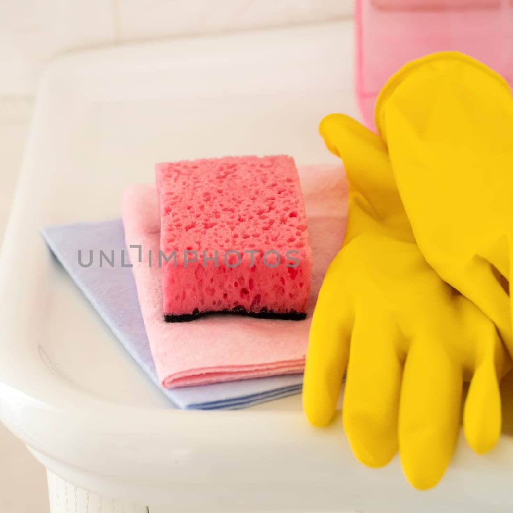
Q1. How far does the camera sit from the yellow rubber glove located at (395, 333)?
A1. 51.7 cm.

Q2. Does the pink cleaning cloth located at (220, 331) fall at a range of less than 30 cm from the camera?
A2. No.

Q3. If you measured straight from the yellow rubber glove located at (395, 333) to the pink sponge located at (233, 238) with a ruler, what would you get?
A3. 11.5 cm.

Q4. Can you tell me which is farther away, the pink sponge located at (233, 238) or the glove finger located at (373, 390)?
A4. The pink sponge.

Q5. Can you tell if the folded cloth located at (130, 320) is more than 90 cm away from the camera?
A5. No.

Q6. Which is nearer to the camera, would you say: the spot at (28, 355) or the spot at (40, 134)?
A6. The spot at (28, 355).

